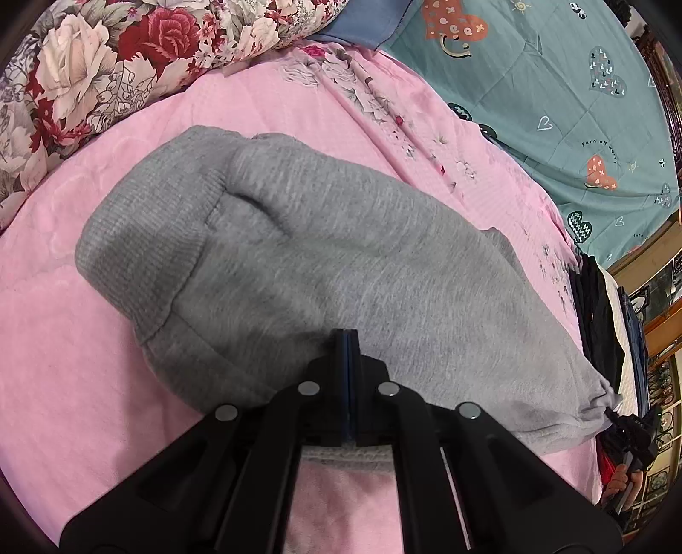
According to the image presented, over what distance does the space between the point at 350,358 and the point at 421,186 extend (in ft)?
0.743

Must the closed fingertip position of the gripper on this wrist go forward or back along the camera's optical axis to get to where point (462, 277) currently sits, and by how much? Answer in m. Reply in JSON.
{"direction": "forward", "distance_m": 0.027}

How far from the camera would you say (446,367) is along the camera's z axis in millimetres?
133

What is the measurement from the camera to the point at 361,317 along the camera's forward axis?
0.123 meters

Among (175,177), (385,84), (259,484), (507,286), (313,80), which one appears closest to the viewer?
(259,484)

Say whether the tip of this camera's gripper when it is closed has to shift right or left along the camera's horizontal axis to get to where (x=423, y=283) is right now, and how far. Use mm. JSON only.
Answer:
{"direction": "right", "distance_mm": 47}

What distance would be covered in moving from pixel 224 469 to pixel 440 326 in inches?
5.12

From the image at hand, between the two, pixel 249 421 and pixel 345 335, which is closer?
pixel 249 421

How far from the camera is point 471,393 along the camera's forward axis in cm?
13.5

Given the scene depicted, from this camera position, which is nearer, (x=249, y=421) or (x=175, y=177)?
(x=249, y=421)

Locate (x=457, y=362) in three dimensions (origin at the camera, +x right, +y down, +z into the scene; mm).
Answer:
(69, 54, 137)

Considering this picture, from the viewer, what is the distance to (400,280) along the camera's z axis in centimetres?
13.8

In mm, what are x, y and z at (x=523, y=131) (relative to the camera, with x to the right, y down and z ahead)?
(456, -349, 467)

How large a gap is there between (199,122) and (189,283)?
0.143 meters

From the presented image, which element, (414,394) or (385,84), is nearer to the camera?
(414,394)

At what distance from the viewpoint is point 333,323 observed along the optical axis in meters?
0.115

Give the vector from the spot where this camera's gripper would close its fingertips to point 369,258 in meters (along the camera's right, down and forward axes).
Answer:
(0.015, -0.041, 0.003)

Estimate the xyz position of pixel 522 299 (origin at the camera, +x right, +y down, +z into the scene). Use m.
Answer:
(0.153, 0.024, 0.181)

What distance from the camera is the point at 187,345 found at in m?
0.085

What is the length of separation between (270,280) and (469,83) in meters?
0.640

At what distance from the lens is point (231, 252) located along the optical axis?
3.95 inches

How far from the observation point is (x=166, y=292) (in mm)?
84

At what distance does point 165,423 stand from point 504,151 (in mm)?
734

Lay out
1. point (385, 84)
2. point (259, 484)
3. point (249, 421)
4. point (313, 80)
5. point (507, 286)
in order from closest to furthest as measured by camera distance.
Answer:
point (259, 484), point (249, 421), point (507, 286), point (313, 80), point (385, 84)

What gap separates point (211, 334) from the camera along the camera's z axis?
0.295 ft

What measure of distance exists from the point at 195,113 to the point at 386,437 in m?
0.233

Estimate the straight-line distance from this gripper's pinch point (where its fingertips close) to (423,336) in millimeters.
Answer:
45
